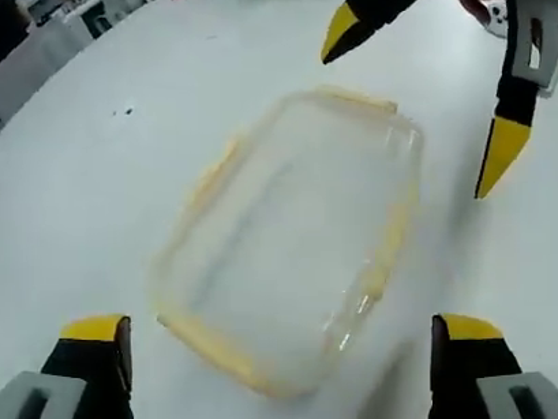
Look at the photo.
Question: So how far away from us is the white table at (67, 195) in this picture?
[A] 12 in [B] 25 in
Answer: A

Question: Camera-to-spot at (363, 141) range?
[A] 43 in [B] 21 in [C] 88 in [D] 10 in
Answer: D

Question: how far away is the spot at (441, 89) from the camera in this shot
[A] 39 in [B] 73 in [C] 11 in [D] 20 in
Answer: C

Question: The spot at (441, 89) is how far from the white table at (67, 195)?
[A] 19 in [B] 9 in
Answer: A

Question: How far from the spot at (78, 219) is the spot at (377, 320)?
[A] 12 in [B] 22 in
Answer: A

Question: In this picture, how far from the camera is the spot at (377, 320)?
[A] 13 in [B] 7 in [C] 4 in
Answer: B

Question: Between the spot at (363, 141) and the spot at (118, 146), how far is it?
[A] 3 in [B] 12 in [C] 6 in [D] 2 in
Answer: B

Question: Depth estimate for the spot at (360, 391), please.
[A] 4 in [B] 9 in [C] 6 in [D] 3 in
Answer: C

